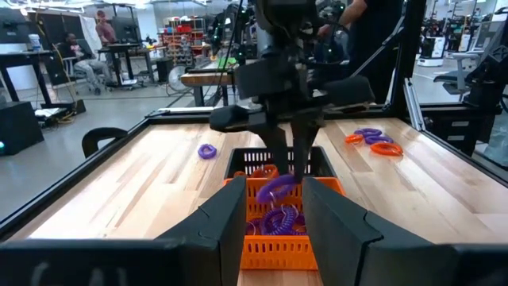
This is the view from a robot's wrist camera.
Input: whats the distance gripper tips -> the purple spring keychain @ [278, 188]
Output: 0.208 meters.
